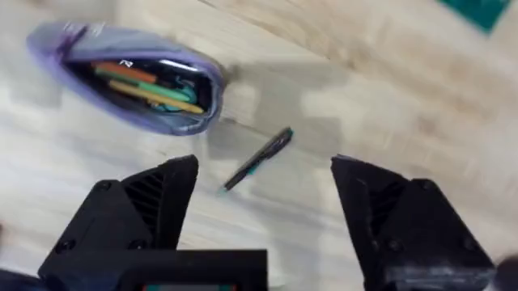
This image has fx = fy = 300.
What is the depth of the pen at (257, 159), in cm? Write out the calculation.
Physical size ~ 13.2 cm
Edge pixels: (223, 189), (292, 130)
Size in the image = sqrt((292 - 223)**2 + (189 - 130)**2) = 91 px
Depth = focal length * physical size / size in the image = 300 * 13.2 / 91 = 43.5 cm
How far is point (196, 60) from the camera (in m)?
0.346
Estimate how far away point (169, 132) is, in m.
0.342
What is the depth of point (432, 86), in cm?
44.1
